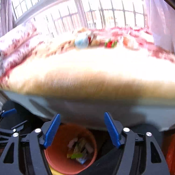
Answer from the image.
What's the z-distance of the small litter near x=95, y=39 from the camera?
approximately 32.9 centimeters
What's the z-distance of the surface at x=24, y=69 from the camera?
approximately 27.8 centimeters
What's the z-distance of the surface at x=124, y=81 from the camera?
approximately 14.3 centimeters
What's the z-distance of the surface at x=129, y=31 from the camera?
approximately 47.3 centimeters
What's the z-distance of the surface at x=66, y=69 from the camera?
approximately 19.2 centimeters
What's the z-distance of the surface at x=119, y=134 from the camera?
approximately 6.8 centimeters
